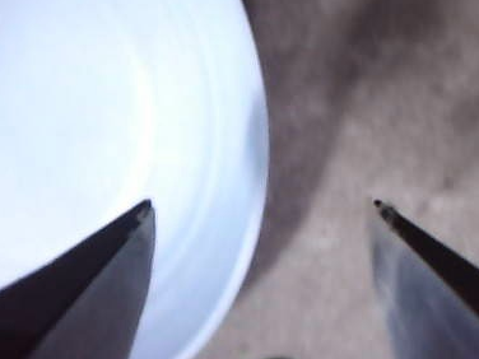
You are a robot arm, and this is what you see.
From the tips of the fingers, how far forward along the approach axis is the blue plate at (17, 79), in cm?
5.9 cm or so.
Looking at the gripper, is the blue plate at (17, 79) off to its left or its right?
For the blue plate at (17, 79), it's left.
